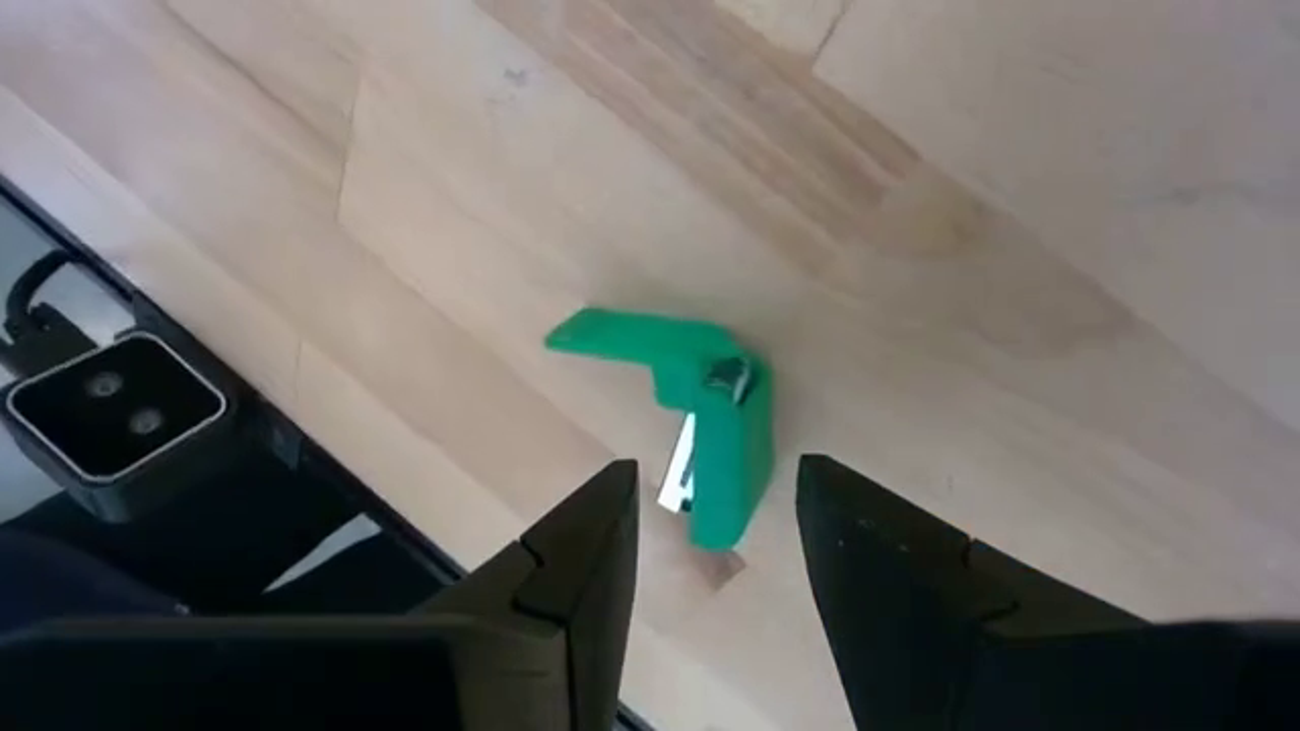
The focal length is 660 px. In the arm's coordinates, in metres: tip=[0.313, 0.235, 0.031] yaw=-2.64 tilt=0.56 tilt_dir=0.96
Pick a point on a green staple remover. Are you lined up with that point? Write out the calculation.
Green staple remover: pixel (711, 376)
Spot straight below the gripper: (748, 434)
Error right in the image: about -0.009 m
Error up in the image: about 0.009 m
Image right, in the arm's axes = (cos(yaw), sin(yaw)) = (cos(-2.64), sin(-2.64)) = (-0.877, -0.481)
Image up, in the arm's axes = (-sin(yaw), cos(yaw)) = (0.481, -0.877)
Move = error right * image right + error up * image up = -0.009 * (-0.877, -0.481) + 0.009 * (0.481, -0.877) = (0.012, -0.004) m
New position = tip + move = (0.313, 0.235) + (0.012, -0.004) = (0.325, 0.231) m
Length of the move = sqrt(0.012^2 + (-0.004)^2) = 0.013 m
Lined up (within 0.02 m)? 0.013 < 0.02, so yes
